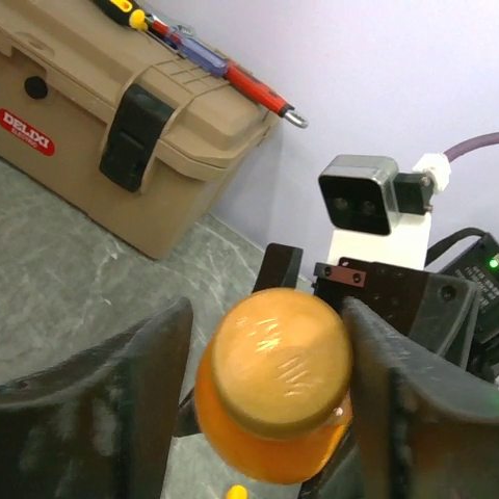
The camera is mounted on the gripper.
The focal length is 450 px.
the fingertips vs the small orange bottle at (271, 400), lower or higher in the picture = higher
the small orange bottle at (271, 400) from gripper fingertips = 42 mm
